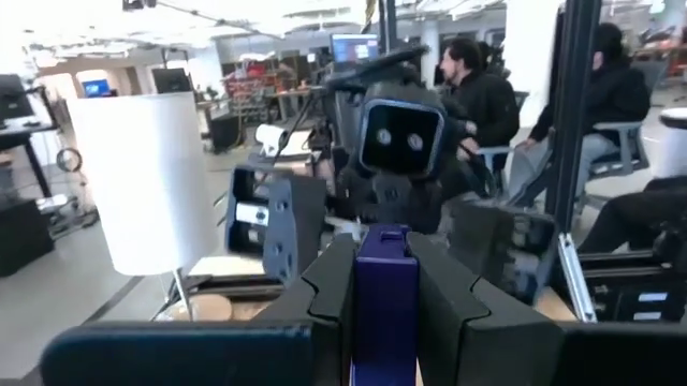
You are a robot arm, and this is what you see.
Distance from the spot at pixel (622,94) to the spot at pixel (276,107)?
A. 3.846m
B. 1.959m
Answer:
A.
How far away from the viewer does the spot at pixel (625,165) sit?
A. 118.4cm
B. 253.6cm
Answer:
B.
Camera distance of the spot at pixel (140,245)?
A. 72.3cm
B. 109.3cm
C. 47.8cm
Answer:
C.
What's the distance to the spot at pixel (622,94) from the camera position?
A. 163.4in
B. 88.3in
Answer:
B.
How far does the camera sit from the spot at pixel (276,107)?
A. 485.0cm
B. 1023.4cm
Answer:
A.
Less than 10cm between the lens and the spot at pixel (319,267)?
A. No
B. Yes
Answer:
B.
